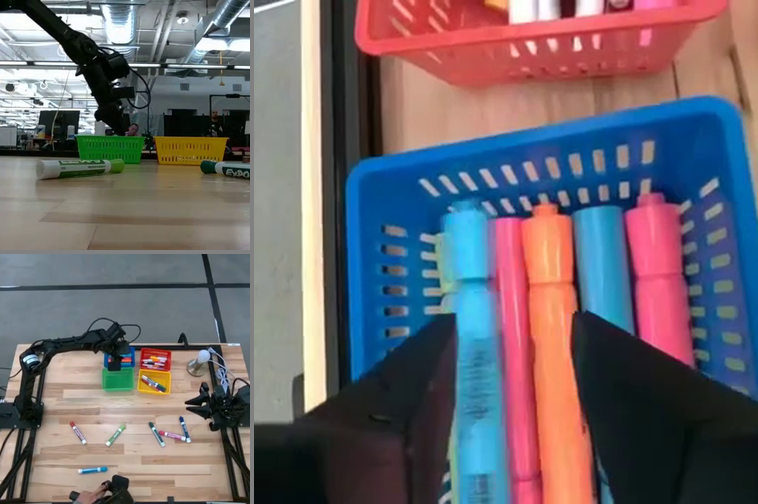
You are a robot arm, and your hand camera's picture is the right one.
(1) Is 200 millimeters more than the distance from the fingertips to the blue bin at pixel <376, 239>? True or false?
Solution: True.
